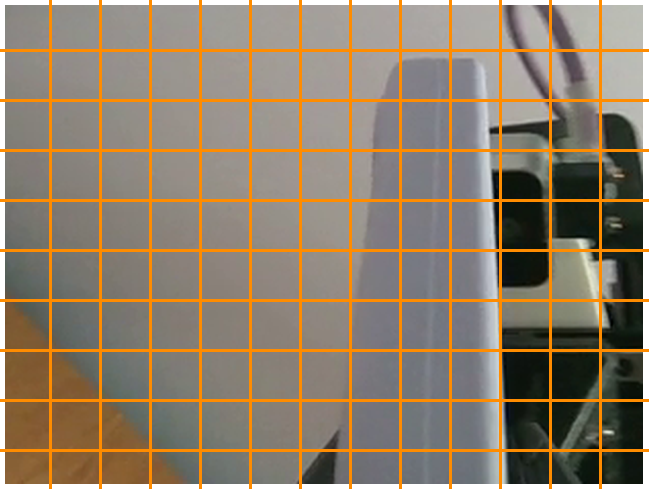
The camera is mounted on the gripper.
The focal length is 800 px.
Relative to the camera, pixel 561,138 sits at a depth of 23 centimeters.
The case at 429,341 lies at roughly 7 centimeters from the camera.
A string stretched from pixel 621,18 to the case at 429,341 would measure 63 centimeters.
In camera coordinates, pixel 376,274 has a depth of 8 centimeters.
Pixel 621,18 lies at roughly 63 centimeters from the camera.
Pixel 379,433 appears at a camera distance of 7 centimeters.
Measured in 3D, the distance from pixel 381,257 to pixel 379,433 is 2 centimeters.
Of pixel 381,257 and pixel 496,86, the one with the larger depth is pixel 496,86.
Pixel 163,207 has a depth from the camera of 70 centimeters.
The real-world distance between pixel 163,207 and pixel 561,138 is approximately 51 centimeters.
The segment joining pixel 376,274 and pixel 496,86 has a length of 61 centimeters.
